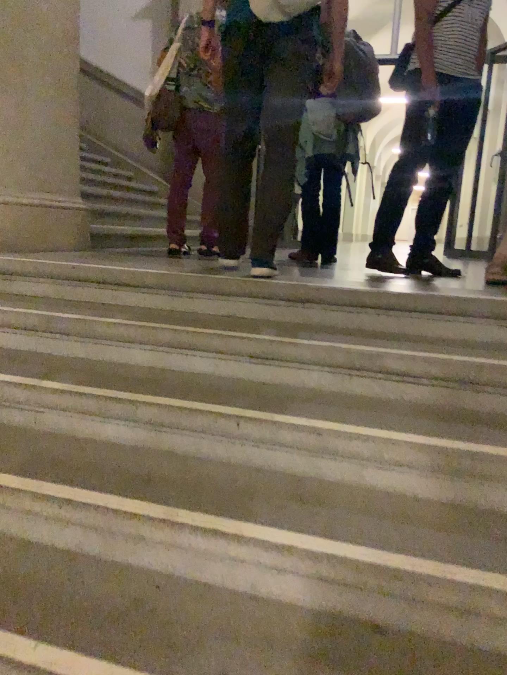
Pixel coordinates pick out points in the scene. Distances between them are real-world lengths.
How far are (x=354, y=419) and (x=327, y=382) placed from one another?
0.73 ft

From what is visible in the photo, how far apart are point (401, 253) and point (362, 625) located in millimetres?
2135

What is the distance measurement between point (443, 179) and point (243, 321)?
155cm

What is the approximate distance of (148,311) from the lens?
213 centimetres

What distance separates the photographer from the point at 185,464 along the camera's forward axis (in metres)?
1.55

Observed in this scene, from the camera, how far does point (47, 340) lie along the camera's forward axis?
2006mm

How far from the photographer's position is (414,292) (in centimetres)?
211

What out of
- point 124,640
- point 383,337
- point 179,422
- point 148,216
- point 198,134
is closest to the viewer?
point 124,640

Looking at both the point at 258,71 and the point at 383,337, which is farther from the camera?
the point at 258,71

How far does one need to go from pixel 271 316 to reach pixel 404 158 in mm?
1322

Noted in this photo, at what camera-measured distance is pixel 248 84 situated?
2.33m

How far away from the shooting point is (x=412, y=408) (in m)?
1.62

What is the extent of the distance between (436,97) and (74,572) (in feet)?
8.34

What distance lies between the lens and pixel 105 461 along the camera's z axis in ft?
5.07

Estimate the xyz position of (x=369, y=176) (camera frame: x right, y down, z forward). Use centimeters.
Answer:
(60, -79, 287)

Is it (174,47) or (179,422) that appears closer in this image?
(179,422)

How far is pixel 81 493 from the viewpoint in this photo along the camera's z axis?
1.35 metres

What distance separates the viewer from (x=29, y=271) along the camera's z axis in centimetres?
246

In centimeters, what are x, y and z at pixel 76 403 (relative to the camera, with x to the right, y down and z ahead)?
(-54, 23, 172)

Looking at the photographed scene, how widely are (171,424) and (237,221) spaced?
3.83 ft

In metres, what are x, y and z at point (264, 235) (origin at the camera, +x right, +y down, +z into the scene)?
(0.05, -0.39, 2.27)

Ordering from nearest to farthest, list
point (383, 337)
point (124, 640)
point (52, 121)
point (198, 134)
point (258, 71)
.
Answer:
point (124, 640), point (383, 337), point (258, 71), point (52, 121), point (198, 134)

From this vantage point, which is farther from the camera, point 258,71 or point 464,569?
point 258,71
